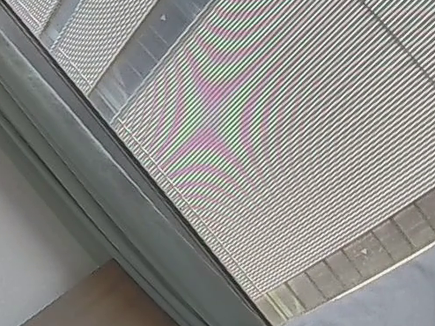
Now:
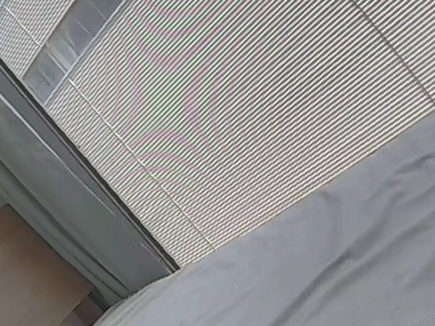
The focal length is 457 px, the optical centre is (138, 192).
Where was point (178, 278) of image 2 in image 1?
out of view
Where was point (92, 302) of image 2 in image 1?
out of view
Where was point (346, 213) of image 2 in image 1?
out of view
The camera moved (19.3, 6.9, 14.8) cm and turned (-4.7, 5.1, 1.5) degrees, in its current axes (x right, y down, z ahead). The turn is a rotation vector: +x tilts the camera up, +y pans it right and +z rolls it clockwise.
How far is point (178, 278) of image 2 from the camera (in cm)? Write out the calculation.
Same point in image 1: out of view, so can't triangulate
Depth ≈ 116.1 cm
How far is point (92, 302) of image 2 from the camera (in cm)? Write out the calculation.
Same point in image 1: out of view, so can't triangulate
Depth ≈ 144.3 cm
